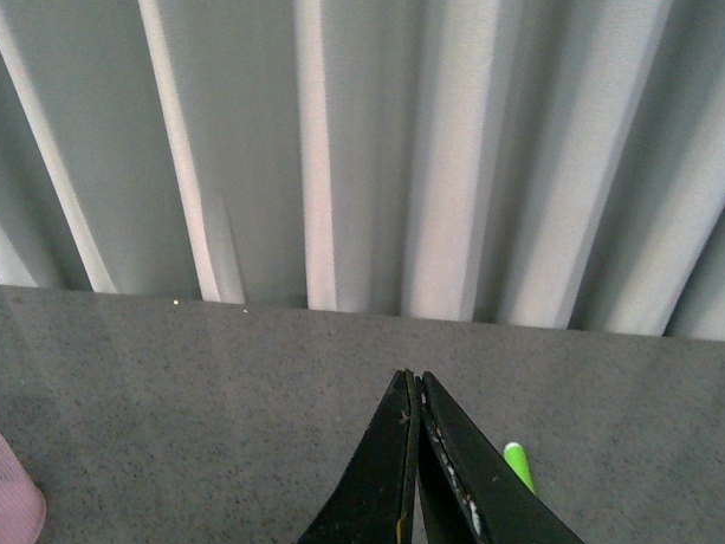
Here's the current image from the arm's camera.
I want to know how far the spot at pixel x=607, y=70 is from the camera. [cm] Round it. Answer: I'd estimate 36 cm.
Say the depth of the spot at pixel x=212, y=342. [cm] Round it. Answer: Looks like 49 cm.
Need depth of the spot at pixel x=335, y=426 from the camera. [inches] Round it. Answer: I'd estimate 15 in.
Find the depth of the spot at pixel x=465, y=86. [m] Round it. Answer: It's about 0.38 m away.
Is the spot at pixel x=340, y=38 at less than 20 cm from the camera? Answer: nope
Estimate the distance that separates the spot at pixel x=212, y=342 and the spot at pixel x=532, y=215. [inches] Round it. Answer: 14 in or so.
